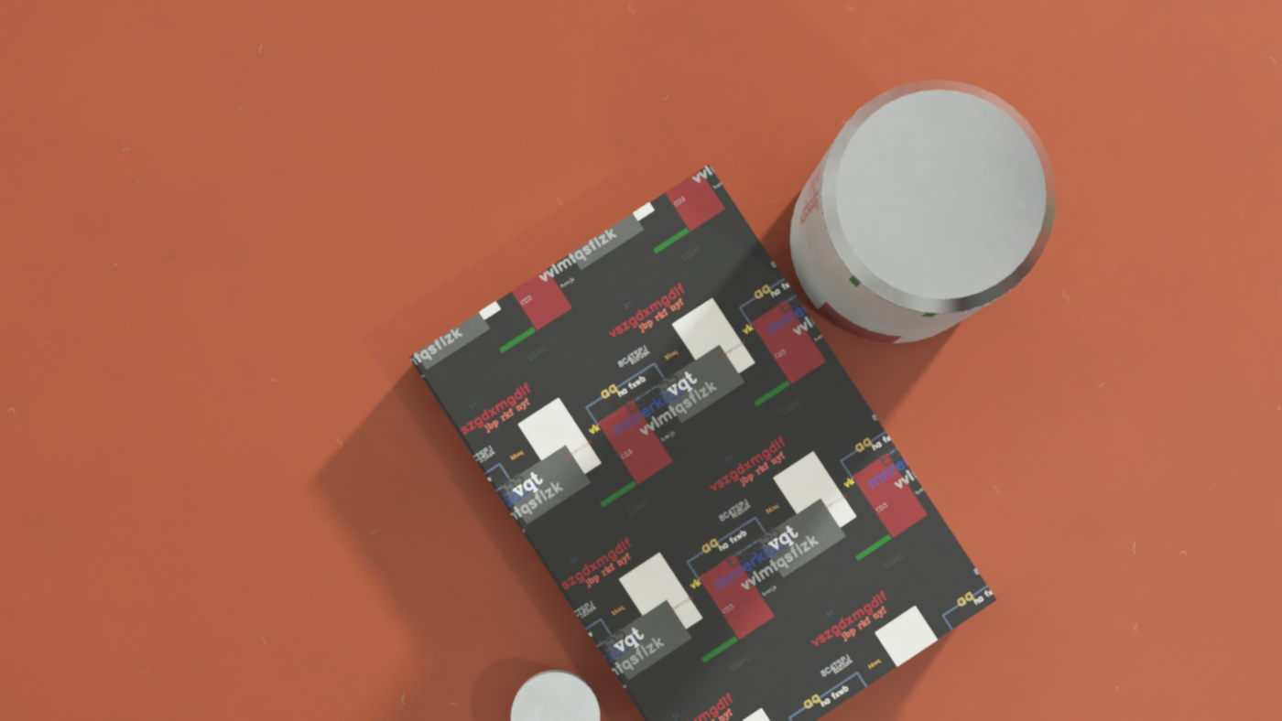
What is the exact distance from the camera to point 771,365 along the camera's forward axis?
825 mm

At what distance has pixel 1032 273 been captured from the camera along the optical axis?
0.856m

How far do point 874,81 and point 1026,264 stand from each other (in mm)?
138

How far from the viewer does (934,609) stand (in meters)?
0.819

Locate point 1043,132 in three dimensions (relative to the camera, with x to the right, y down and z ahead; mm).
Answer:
(145, -82, 860)

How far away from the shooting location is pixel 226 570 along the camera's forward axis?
2.746 ft

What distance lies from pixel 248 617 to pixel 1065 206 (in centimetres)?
32.5

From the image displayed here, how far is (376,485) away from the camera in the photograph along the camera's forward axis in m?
0.841

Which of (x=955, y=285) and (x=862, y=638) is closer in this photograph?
(x=955, y=285)

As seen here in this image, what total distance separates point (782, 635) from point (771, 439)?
0.220 feet

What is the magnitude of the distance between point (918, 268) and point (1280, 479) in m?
0.193

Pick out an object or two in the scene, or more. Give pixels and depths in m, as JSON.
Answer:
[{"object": "can", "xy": [922, 211], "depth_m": 0.745}]

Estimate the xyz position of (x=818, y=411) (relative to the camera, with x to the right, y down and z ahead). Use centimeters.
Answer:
(6.1, 1.8, 82.4)

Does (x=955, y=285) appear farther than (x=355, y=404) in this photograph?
No

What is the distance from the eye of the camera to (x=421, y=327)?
84.7 centimetres

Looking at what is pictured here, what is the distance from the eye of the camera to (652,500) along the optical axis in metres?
0.819

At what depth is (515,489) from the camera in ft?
2.683
